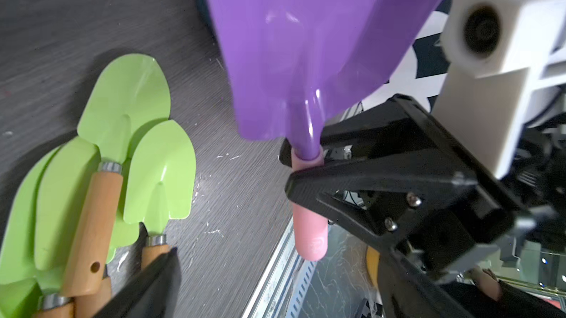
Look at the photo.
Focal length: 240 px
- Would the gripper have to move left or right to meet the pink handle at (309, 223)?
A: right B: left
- A
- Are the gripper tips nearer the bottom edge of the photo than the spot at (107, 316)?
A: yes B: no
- B
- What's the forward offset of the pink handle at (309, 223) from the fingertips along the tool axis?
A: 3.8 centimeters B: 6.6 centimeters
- A
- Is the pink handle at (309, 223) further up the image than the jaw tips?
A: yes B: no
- A
